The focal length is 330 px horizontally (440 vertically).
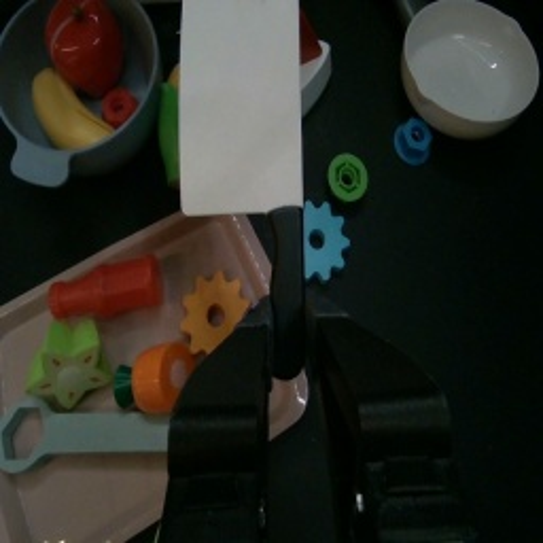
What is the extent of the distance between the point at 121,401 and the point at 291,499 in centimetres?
13.0

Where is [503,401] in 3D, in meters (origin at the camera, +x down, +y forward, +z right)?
(0.077, 0.262, 0.185)

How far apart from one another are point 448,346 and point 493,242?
9.0cm

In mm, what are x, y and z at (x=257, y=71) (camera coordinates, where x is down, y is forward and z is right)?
(-53, 116, -5)

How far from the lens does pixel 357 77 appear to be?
13.55 inches

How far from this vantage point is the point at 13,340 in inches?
10.21

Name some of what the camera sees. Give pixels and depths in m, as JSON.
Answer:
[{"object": "blue gear", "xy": [321, 238], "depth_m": 0.293}, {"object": "pale broad blade", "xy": [234, 102], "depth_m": 0.116}, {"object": "white bowl", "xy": [474, 64], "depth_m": 0.332}]

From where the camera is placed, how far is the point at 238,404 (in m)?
0.07

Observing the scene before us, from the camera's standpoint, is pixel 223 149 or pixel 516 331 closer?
pixel 223 149

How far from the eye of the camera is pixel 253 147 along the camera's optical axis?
0.383 feet

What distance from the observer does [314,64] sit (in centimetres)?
30.6

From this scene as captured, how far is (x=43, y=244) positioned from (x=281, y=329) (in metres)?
0.26

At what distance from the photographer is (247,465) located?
7.1 cm

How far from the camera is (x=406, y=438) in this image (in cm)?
7.1

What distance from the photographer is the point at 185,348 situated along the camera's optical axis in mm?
246

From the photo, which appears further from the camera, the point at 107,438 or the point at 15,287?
the point at 15,287

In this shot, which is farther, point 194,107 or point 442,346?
point 442,346

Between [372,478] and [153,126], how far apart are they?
0.27m
